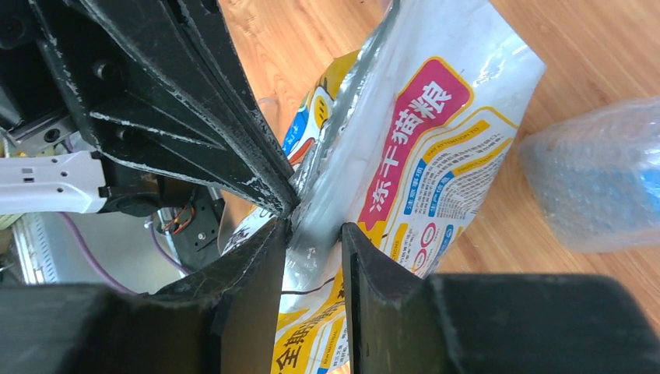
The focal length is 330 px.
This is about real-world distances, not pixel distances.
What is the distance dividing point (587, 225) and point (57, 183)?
481 millimetres

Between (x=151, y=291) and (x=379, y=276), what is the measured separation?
596mm

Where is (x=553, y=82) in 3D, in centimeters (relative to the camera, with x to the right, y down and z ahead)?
(22.3, -10.0, 32.5)

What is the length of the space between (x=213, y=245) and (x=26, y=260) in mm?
575

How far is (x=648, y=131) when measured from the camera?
0.446 feet

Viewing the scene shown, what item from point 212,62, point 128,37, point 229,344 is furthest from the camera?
point 212,62

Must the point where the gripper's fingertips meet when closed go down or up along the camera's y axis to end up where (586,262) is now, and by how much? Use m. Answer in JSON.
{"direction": "down", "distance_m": 0.055}

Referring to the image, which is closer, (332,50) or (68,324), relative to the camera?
(68,324)

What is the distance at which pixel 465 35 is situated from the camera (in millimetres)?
149

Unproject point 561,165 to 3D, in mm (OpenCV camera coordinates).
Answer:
(154, -13, 217)

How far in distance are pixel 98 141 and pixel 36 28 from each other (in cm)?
4.4

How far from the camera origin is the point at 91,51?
4.15 inches

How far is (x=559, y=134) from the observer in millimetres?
233

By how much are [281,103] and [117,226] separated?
40.4 centimetres

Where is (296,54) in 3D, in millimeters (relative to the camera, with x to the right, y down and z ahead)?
(-42, -180, 459)

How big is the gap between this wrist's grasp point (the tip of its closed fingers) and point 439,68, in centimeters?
9.2

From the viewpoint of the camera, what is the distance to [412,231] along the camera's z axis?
19.9 centimetres

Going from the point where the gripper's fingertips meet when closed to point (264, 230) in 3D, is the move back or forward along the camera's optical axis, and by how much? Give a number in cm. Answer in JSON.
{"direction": "back", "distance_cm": 1.9}

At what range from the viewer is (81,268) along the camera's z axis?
0.665m

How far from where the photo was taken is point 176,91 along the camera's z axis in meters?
0.100

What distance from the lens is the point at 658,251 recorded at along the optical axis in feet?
0.941

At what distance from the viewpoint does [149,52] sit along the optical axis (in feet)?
0.305

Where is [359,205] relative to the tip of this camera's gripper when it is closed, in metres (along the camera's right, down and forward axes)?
(0.021, -0.009, 0.003)

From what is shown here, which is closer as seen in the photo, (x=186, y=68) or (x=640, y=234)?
(x=186, y=68)

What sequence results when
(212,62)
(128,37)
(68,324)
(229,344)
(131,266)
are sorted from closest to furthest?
1. (68,324)
2. (229,344)
3. (128,37)
4. (212,62)
5. (131,266)
